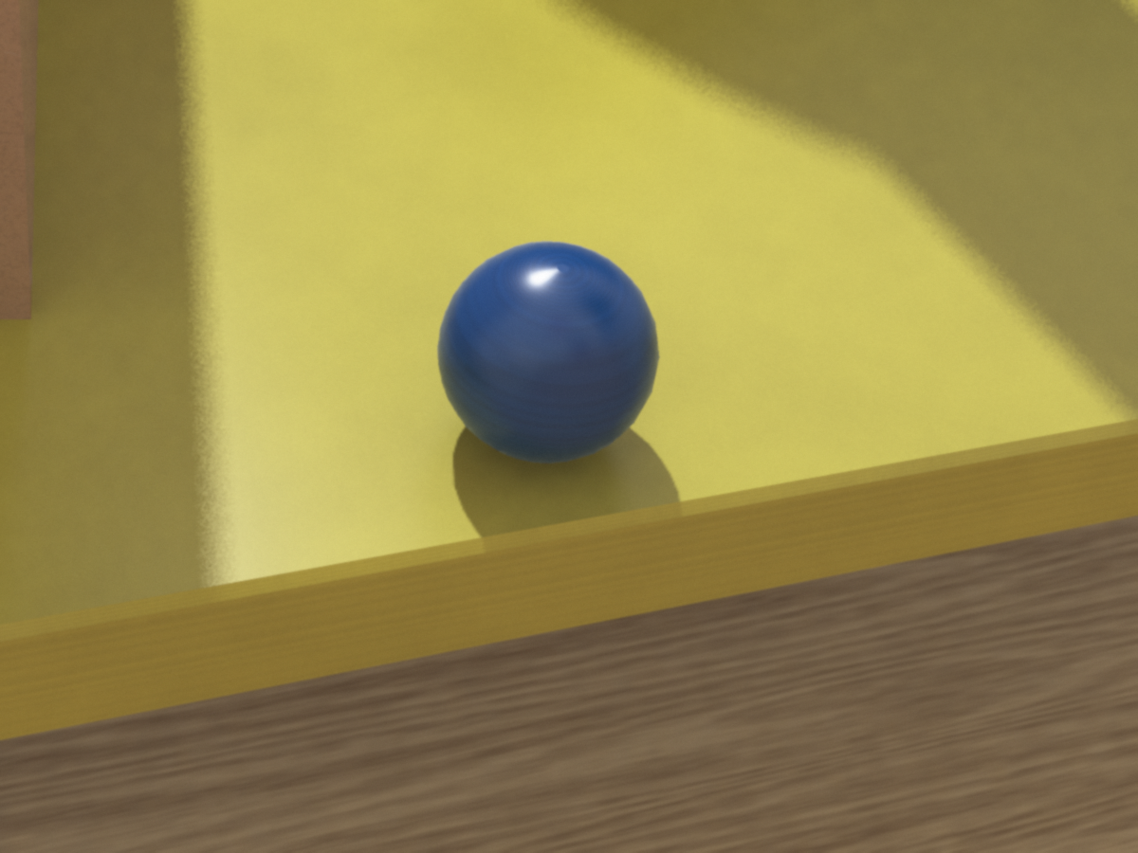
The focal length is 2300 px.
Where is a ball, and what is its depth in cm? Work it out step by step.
Pixel: (548, 352)
Opposite edges: (499, 254), (597, 450)
Apparent size = sqrt((597 - 499)**2 + (450 - 254)**2) = 219 px
Physical size ~ 3.9 cm
Distance = focal length * physical size / apparent size = 2300 * 3.9 / 219 = 41.0 cm
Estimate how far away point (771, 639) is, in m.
1.648
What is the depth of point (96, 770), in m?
1.490
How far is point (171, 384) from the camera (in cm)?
42.4
